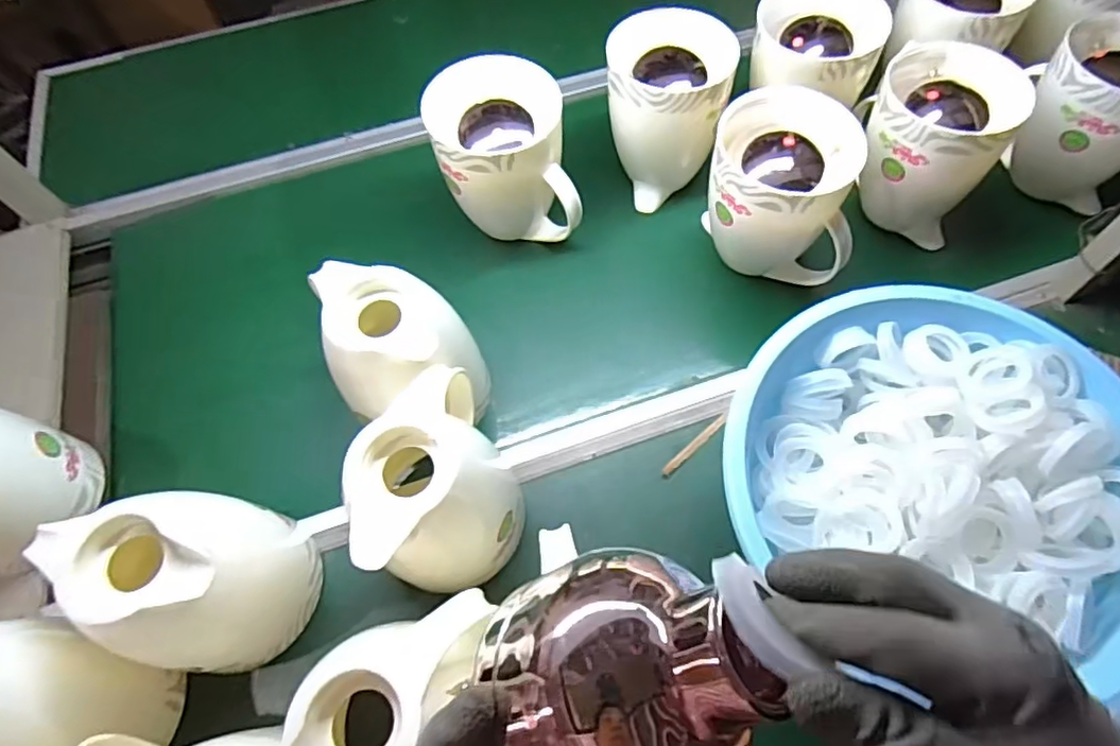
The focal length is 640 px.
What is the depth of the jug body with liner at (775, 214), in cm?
73.5
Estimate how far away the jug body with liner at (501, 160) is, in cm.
76.2
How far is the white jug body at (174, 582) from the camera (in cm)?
54.9
